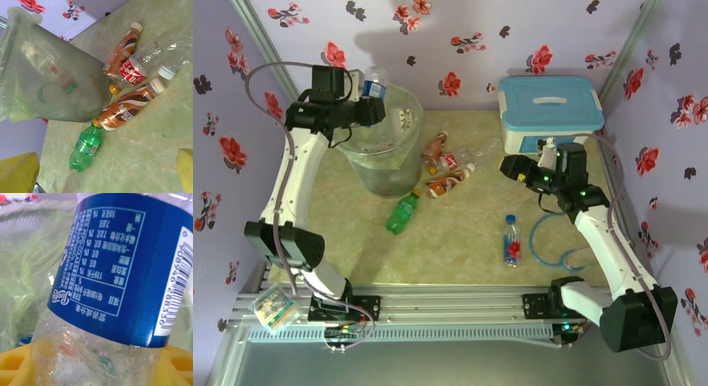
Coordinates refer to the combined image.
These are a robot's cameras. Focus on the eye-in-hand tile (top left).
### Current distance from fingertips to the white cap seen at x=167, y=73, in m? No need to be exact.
0.27m

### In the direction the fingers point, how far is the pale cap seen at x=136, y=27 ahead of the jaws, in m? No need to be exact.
0.39m

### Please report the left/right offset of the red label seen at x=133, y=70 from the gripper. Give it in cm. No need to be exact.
6cm to the right

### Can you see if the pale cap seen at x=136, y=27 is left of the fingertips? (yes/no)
No

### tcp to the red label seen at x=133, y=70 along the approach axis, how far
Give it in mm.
272mm

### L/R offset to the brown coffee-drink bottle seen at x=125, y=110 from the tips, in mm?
44mm to the right

